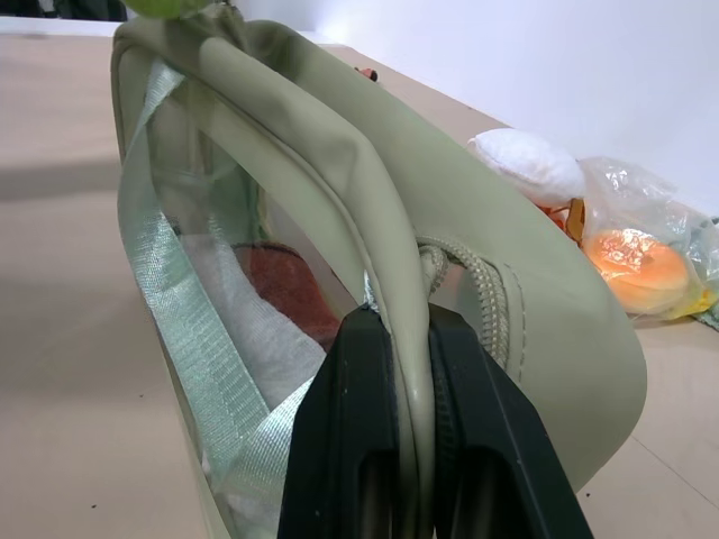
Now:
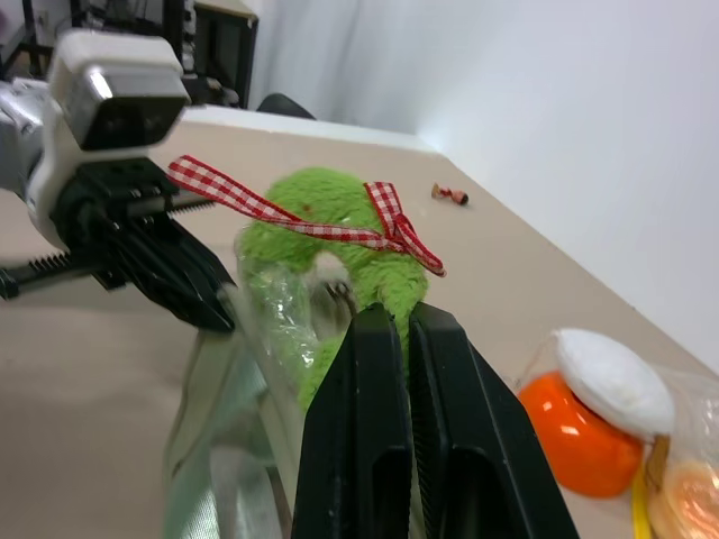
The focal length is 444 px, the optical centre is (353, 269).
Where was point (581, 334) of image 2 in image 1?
[494, 132]
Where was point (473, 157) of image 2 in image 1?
[375, 37]
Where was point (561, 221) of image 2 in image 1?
[469, 78]
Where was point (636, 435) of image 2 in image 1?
[553, 203]
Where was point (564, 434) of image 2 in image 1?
hidden
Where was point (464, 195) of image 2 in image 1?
[372, 72]
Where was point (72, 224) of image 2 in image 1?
out of view
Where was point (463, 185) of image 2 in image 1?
[368, 64]
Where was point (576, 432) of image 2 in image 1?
hidden
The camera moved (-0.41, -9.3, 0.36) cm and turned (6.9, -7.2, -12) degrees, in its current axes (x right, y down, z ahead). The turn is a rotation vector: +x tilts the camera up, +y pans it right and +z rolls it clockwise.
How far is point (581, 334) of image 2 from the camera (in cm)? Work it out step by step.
Same point in image 1: (494, 132)
Lens distortion: small
Without the rotation = (494, 132) rotated by (-6.9, 7.2, 12) degrees = (574, 221)
Shift in y = 221 - 334 = -113 px
Pixels from centre = 221 - 269 = -48 px
Depth = (focal length * move down - pixels from centre * move ahead) / shift = (444 * (-9.3) - (-48) * 0.36) / (-113) = (-4129.2 - (-17.28)) / (-113) = -4111.92 / (-113) = 36.4 cm
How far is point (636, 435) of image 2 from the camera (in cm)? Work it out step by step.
Same point in image 1: (553, 203)
Lens distortion: small
Without the rotation = (553, 203) rotated by (-6.9, 7.2, 12) degrees = (627, 306)
Shift in y = 306 - 435 = -129 px
Pixels from centre = 306 - 269 = 37 px
Depth = (focal length * move down - pixels from centre * move ahead) / shift = (444 * (-9.3) - 37 * 0.36) / (-129) = (-4129.2 - 13.32) / (-129) = -4142.52 / (-129) = 32.1 cm
